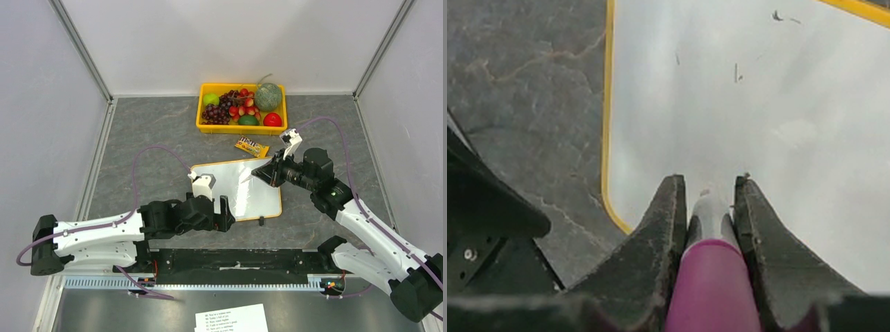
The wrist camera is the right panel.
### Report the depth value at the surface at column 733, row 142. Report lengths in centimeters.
29.2

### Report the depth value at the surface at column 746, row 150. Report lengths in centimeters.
28.6

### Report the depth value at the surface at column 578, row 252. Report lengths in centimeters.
46.4

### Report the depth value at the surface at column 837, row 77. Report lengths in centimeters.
22.8

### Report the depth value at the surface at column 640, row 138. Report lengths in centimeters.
36.3

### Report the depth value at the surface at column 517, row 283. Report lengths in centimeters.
49.1

